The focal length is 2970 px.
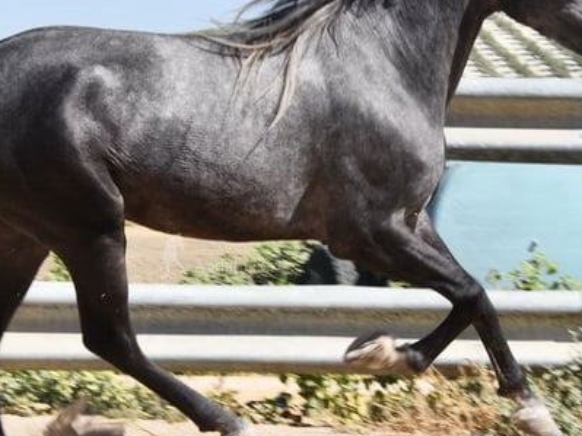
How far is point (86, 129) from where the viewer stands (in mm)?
9884

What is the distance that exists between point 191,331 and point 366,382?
83 centimetres

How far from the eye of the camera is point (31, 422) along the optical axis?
11931 millimetres

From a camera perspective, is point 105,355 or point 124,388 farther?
point 124,388

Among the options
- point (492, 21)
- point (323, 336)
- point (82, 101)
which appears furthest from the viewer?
point (492, 21)

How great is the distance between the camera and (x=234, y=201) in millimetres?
10178

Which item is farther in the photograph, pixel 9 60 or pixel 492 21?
pixel 492 21

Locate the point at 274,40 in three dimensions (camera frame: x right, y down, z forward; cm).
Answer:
(-6, -63, 1045)

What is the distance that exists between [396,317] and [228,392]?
3.17ft

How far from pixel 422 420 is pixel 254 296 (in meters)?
0.82

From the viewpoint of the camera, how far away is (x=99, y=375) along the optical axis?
12.4 m

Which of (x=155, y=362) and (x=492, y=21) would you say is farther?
(x=492, y=21)

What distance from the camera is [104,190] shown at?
994 cm

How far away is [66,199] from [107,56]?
0.54 metres

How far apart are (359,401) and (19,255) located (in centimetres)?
193

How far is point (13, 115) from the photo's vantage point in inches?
390

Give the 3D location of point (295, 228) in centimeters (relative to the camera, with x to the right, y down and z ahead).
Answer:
(2, 4, 1050)

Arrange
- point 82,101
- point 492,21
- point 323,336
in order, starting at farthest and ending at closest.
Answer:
point 492,21 > point 323,336 > point 82,101

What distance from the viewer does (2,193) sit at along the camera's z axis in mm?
9991

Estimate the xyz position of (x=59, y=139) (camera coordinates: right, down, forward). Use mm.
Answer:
(-768, -261, 9829)

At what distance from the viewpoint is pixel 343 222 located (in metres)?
10.3

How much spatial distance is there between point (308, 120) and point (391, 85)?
1.32ft

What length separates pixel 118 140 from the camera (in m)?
9.95
